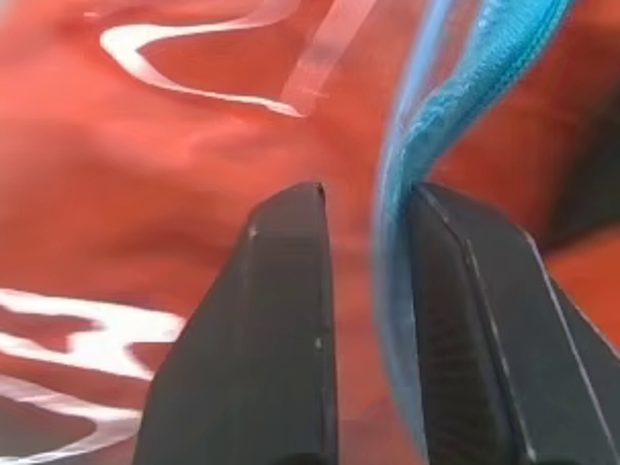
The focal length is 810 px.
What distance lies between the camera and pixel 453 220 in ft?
0.27

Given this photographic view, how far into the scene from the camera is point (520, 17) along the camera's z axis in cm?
11.0

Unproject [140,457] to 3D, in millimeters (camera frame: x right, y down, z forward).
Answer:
(-13, 17, 62)

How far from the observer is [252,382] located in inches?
2.47

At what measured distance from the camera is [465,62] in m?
0.10

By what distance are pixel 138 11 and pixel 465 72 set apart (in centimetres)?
10.0

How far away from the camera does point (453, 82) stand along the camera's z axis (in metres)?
0.10

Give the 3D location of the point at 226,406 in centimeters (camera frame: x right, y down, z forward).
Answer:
(-0.6, 1.3, 6.2)

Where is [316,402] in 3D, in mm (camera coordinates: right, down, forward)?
(0, 13, 62)

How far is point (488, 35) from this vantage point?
0.11m

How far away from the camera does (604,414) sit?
63mm

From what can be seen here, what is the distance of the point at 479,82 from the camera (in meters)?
0.10

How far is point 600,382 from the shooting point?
0.07 metres
